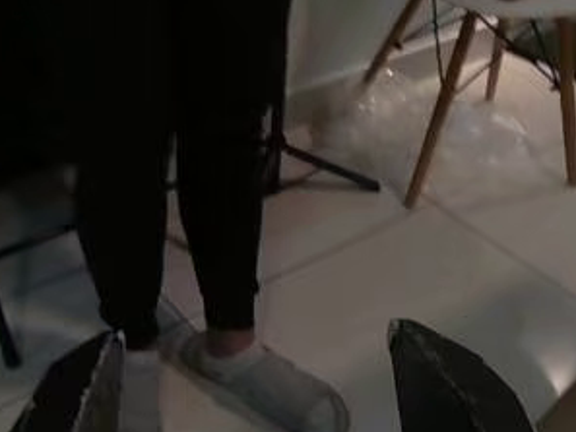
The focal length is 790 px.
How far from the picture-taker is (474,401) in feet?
0.288

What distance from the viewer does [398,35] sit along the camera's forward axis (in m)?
1.476

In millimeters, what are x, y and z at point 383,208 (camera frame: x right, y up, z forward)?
(165, 13, 1441)

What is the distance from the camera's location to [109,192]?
0.852m

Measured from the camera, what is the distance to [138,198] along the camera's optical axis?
0.869m

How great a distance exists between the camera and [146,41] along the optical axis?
2.533ft

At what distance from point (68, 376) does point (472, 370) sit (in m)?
0.047

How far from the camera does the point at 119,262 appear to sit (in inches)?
35.94

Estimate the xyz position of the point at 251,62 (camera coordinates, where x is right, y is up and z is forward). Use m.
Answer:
(-0.042, 0.167, 0.879)

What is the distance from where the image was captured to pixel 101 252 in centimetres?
90.7

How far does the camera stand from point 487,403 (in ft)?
0.287

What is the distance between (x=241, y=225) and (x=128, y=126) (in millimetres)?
230

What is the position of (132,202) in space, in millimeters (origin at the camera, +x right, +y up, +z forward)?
(-172, 15, 868)

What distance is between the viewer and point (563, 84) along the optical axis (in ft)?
4.814

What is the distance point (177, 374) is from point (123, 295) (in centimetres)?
21.4
